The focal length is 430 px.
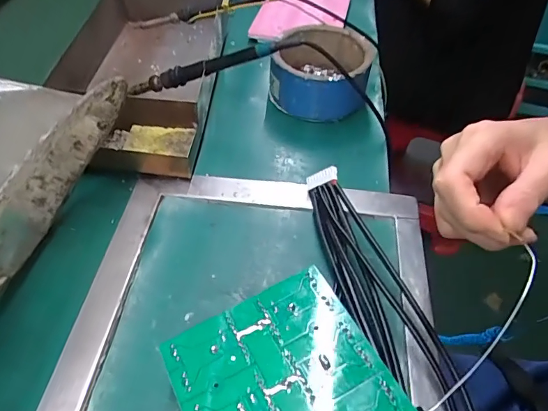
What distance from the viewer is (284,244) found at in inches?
16.35

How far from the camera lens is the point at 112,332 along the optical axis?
351mm

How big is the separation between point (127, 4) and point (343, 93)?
383mm

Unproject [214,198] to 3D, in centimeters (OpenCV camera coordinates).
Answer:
(-6.2, -0.7, 44.8)

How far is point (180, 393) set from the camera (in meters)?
0.281

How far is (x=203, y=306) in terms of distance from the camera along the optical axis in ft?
1.231

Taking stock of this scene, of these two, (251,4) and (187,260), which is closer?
(187,260)

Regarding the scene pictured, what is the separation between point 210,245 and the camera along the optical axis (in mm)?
411

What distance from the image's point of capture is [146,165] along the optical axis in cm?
44.4

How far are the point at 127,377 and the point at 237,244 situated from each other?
148mm

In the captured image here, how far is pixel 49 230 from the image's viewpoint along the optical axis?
0.404 m

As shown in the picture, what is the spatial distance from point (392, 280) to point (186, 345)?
0.590 ft

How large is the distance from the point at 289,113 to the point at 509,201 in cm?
33.8

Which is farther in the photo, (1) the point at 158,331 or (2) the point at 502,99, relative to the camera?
(2) the point at 502,99

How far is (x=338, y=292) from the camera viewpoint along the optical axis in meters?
0.375

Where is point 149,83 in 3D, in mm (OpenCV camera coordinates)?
(-147, -145, 505)

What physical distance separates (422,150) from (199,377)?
155.6 centimetres

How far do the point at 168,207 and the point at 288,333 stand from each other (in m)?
0.206

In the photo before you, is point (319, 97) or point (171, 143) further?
point (319, 97)

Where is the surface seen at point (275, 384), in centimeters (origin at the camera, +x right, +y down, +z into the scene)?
(0.1, 11.7, 27.9)

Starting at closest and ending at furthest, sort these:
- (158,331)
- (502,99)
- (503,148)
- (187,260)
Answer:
(503,148) < (158,331) < (187,260) < (502,99)

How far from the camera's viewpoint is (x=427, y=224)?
4.143 ft

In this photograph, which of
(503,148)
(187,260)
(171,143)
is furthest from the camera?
(171,143)
